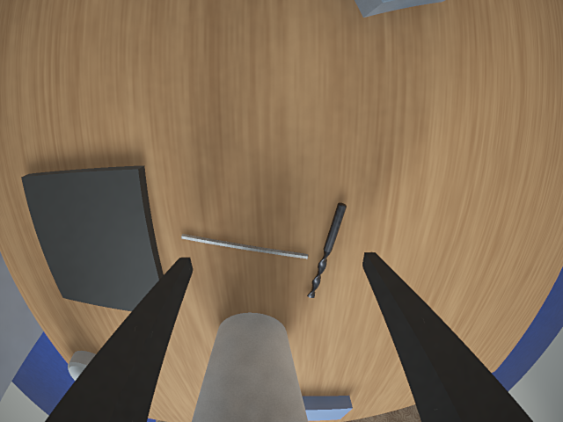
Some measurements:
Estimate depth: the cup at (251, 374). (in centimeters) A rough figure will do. 12 cm
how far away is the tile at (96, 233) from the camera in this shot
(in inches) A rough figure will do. 5 in
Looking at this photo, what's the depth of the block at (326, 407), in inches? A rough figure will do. 8 in
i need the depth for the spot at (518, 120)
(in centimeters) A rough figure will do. 12 cm
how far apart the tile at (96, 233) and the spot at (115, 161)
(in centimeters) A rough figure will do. 5 cm
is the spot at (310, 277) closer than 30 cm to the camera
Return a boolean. true
